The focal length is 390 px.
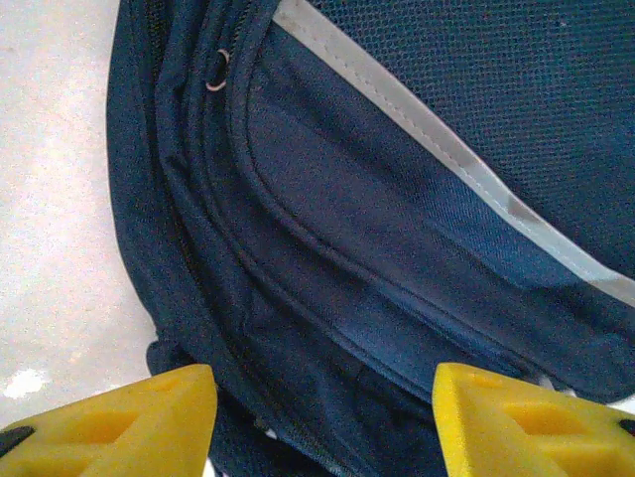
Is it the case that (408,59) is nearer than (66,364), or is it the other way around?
(408,59)

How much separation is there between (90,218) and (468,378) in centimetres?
16.1

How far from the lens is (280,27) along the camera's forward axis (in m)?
0.138

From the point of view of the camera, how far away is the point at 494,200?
0.495 ft

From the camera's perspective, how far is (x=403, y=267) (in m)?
0.158

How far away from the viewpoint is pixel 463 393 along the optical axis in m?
0.076

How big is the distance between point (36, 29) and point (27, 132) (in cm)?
4.2

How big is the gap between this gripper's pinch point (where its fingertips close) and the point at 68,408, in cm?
5.2

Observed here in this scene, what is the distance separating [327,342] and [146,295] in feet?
0.256

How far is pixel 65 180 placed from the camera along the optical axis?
0.540ft

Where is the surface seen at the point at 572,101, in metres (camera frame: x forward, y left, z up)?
(0.142, -0.093, 0.050)

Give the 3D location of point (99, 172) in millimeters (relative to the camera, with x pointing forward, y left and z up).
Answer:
(168, 95, 28)

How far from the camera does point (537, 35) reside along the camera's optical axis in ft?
0.444

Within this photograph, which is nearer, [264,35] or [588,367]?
[264,35]

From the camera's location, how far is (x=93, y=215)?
0.552ft

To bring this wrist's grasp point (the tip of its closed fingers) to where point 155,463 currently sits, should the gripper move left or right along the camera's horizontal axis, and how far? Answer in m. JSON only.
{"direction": "left", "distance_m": 0.028}

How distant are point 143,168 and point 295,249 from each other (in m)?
0.068

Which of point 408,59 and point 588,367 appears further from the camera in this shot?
point 588,367

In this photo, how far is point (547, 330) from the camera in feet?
0.555

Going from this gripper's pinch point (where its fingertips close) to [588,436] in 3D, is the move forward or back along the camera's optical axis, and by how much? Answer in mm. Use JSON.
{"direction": "back", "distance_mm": 34}

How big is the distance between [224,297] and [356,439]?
7.9cm

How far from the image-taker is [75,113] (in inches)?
6.45

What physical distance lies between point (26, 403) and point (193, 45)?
0.536 feet

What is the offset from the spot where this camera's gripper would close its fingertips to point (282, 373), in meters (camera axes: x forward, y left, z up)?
(0.067, 0.016, -0.021)

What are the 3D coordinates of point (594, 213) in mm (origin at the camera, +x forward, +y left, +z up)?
(157, -112, 10)
